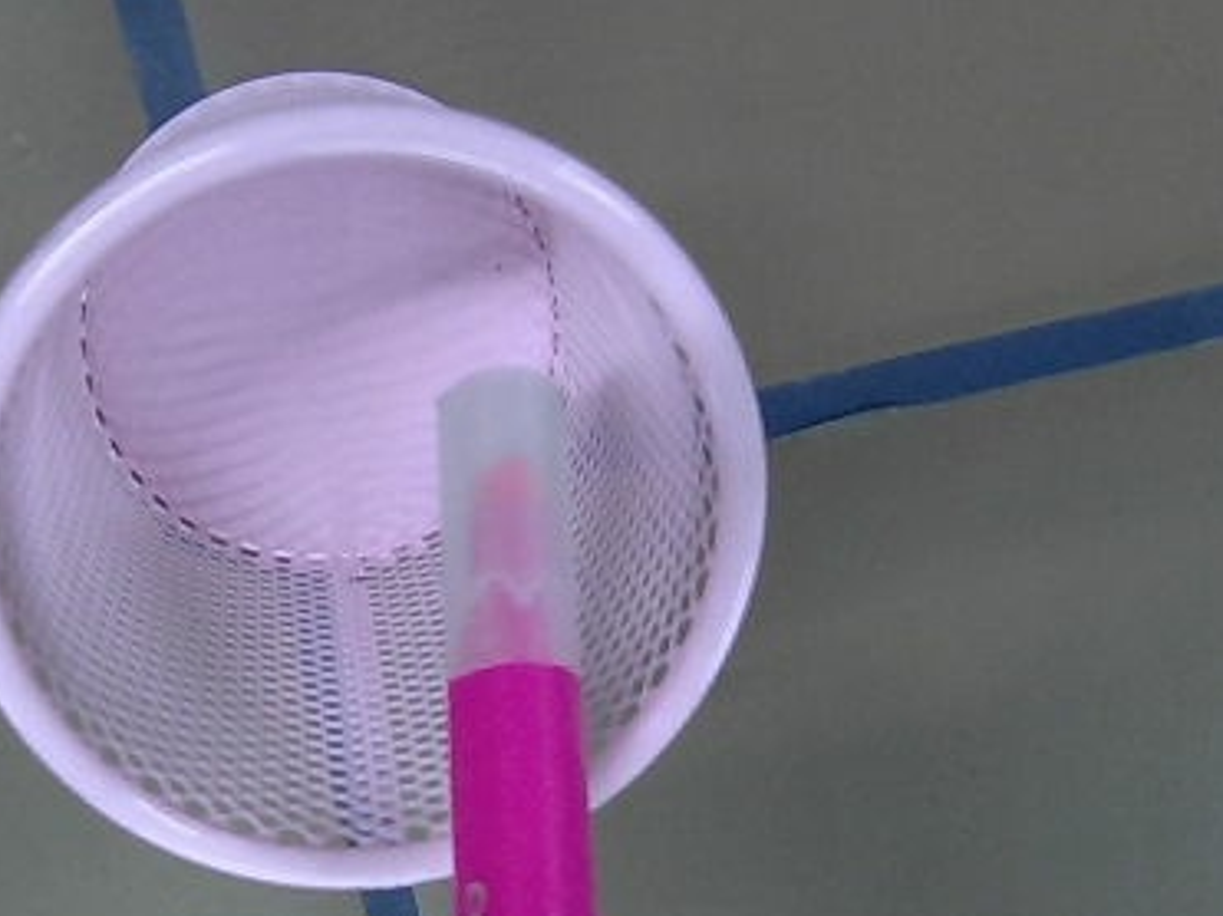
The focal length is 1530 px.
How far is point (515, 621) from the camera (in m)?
0.172
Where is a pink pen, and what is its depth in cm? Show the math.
Pixel: (522, 795)
Edges: (458, 911), (593, 902)
Apparent size = √((593 − 458)² + (911 − 902)²) = 135 px
Real size ≈ 1.4 cm
Depth = focal length × real size / apparent size = 1530 × 1.4 / 135 = 15.9 cm
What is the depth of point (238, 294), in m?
0.244
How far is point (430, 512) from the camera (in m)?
0.265
